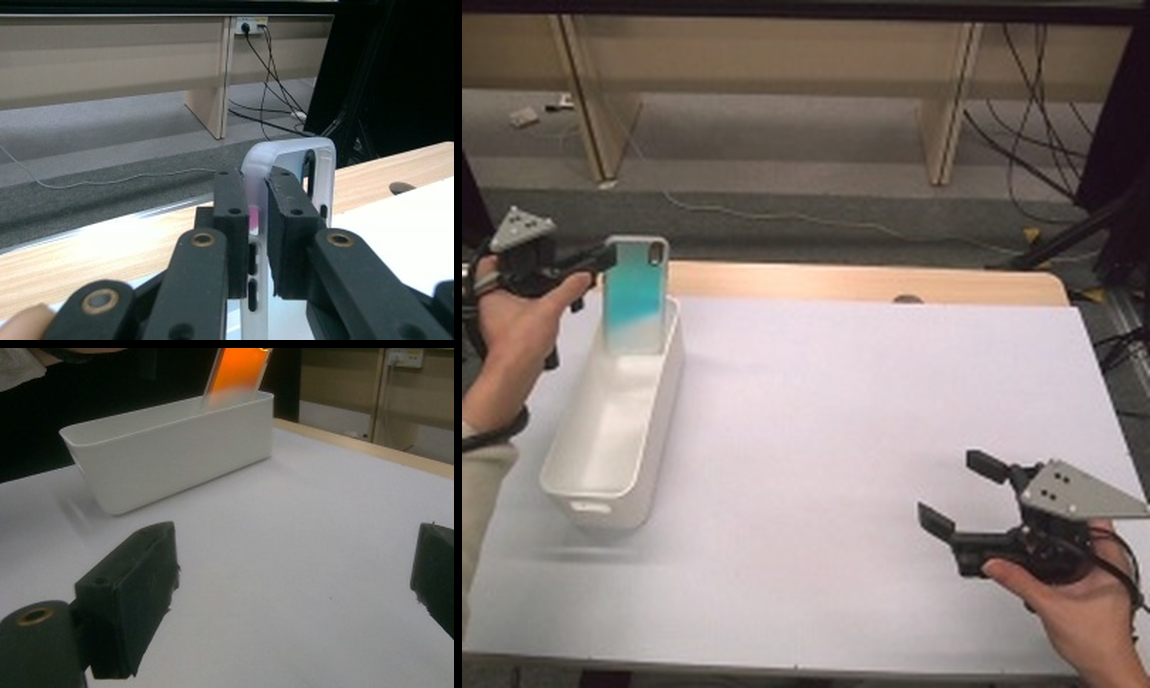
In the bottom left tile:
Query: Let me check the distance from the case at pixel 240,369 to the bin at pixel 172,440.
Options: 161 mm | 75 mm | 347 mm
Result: 161 mm
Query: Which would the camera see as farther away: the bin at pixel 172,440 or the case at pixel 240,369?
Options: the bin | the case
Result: the case
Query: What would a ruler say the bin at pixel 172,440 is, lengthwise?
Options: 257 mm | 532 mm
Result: 257 mm
